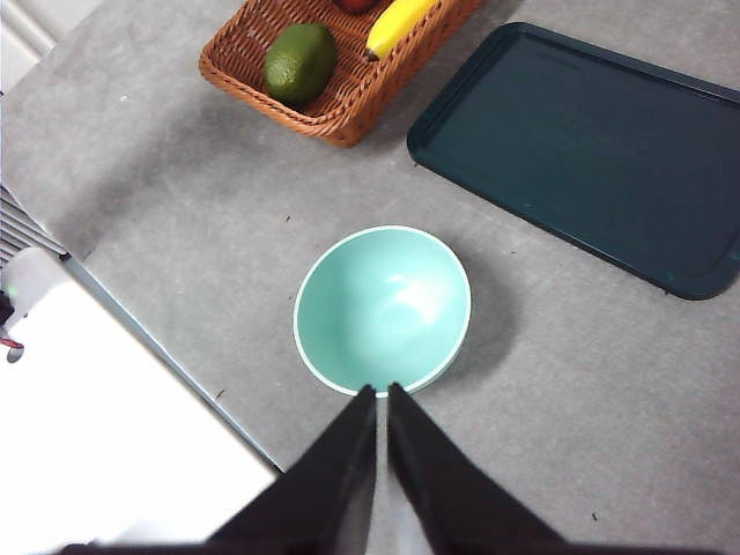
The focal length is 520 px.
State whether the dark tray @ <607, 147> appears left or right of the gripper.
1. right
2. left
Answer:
1.
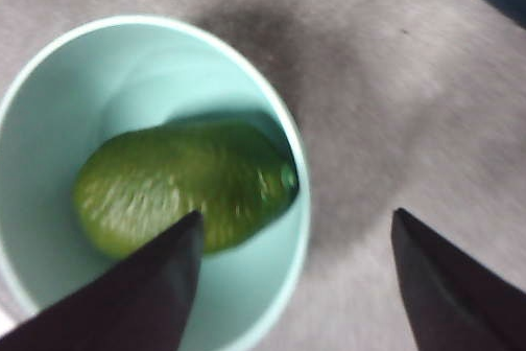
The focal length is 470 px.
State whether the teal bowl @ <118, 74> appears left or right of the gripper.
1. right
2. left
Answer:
2.
